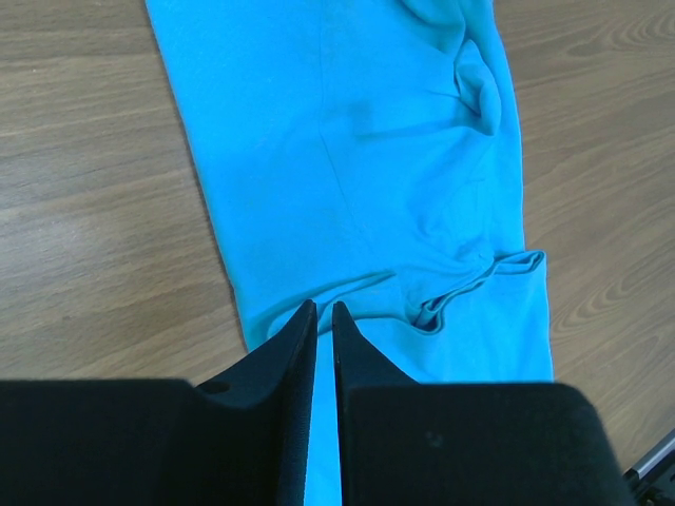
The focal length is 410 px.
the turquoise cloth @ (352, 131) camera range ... 24 centimetres
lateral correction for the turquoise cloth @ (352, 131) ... right
